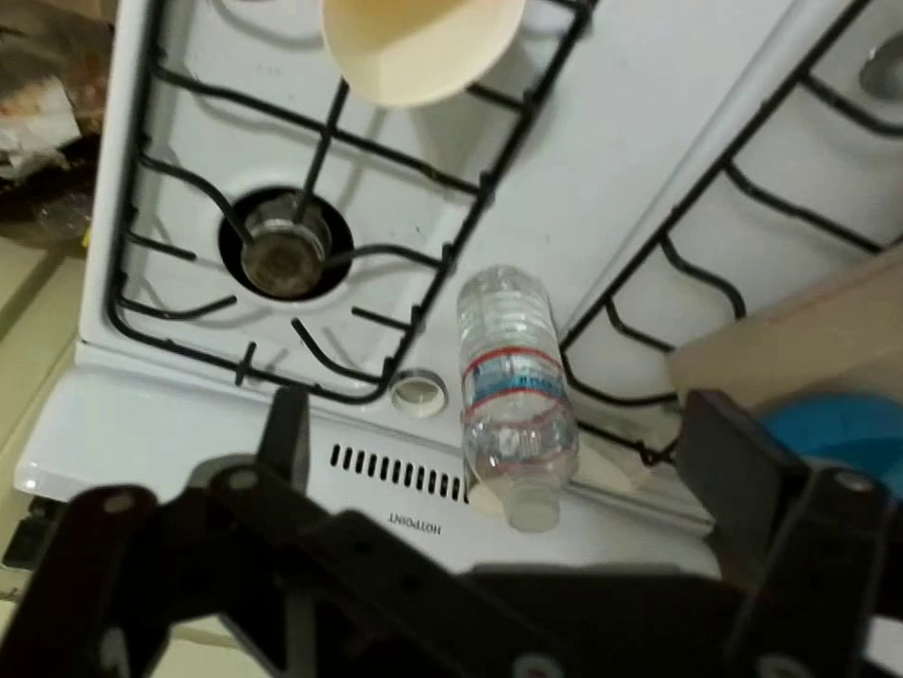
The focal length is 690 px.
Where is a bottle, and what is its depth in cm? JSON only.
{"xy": [517, 417], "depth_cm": 37.0}
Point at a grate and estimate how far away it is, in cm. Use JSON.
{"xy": [379, 467], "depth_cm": 57.9}
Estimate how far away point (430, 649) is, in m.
0.072
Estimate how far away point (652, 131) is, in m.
0.420
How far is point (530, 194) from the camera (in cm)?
45.4
